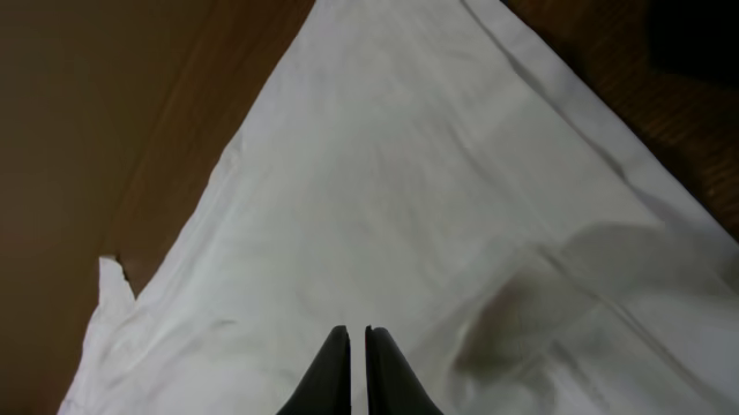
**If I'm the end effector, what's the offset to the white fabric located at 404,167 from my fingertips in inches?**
right by 0.6 in, then up by 0.8 in, then forward by 3.1 in

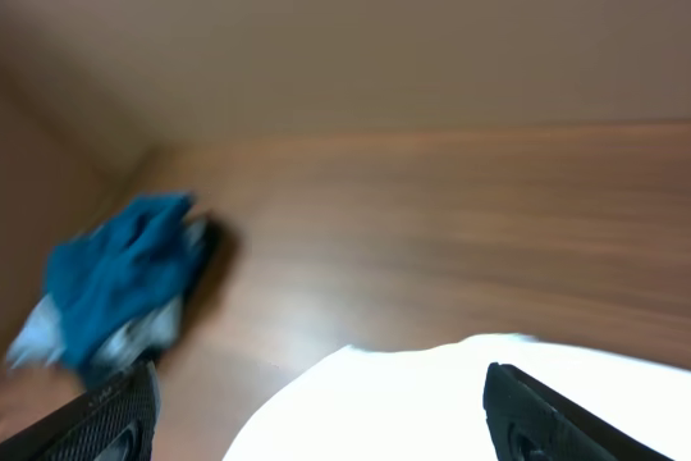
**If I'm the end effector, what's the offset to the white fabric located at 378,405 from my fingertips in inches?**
right by 1.9 in, then down by 10.5 in, then forward by 9.3 in

